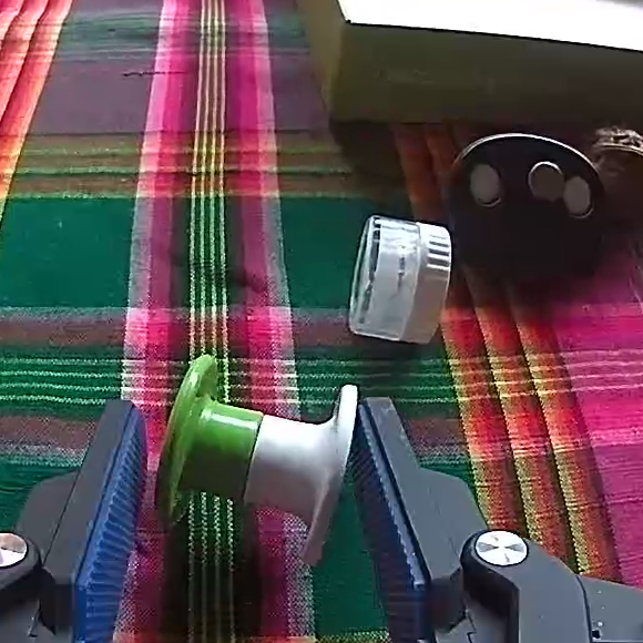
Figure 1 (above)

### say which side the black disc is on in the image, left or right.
right

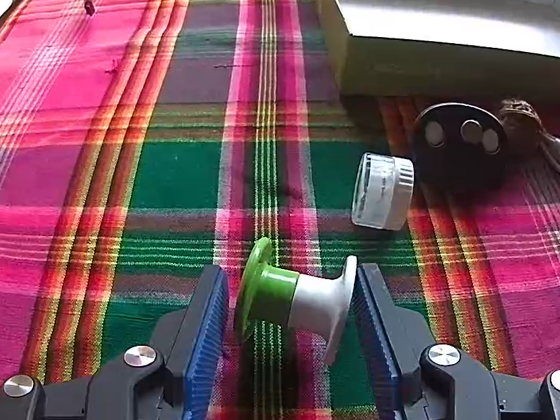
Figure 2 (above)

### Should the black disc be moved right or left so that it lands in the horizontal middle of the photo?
left

